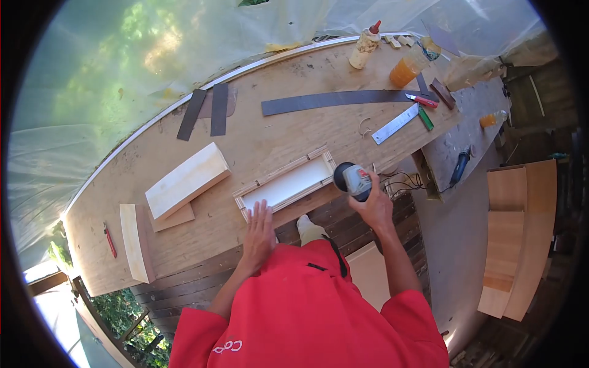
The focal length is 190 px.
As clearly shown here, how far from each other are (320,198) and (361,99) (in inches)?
15.04

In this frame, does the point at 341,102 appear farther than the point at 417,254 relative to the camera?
No

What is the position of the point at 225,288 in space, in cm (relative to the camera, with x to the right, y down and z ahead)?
(-17.0, 26.8, 36.8)

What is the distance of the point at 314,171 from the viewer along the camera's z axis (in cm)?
56.3

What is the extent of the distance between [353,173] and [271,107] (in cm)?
33.5

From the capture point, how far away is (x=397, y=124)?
23.82 inches

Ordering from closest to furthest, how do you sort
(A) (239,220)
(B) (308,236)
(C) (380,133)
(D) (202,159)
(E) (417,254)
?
(D) (202,159) < (A) (239,220) < (C) (380,133) < (B) (308,236) < (E) (417,254)

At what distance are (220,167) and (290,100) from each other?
31.2cm

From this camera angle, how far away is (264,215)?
450mm

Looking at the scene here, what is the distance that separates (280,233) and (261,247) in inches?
36.51

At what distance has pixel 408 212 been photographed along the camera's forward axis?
4.758 ft

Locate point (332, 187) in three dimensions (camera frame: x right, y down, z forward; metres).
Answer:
(0.112, 0.035, 0.579)

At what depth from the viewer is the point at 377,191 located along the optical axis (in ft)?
1.369

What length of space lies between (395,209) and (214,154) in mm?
1467

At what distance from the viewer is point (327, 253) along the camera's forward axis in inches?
20.70

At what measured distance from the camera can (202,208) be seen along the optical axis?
1.777ft

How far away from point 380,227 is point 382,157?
0.293 m

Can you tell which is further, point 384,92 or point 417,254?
point 417,254

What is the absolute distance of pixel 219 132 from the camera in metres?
0.564

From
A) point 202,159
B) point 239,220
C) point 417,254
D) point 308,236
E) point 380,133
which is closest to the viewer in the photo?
point 202,159

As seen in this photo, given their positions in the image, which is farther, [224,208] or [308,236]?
[308,236]

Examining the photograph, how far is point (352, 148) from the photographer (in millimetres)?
596

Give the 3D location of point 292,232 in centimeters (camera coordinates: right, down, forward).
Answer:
(-2.9, 39.6, 128.7)
